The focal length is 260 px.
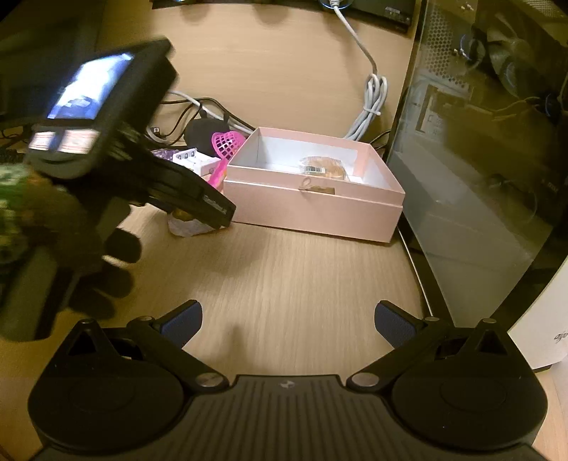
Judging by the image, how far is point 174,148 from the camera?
0.453 m

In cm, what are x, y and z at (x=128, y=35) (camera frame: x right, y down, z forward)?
(-32.3, -41.9, 35.5)

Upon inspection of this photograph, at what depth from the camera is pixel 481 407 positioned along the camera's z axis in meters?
0.037

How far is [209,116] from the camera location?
447mm

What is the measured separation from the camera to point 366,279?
258mm

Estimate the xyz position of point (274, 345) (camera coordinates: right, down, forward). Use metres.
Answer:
(-0.008, 0.079, 0.185)

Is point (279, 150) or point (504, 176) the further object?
point (279, 150)

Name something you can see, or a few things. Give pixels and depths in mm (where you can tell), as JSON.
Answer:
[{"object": "glass-sided computer case", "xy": [479, 177]}, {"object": "cup", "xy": [188, 225], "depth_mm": 262}, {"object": "pink box", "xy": [312, 209], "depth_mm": 283}]

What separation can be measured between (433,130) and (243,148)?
9.50 inches

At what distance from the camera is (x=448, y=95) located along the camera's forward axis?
23.1cm

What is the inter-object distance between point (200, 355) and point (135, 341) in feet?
0.368

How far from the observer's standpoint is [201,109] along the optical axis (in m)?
0.438

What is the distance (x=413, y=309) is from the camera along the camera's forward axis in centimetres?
23.3

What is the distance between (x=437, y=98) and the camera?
0.257 m

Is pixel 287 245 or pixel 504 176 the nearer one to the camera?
pixel 504 176

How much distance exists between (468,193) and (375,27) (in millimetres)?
353

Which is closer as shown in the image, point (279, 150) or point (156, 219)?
point (156, 219)

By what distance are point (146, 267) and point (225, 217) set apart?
0.310 ft
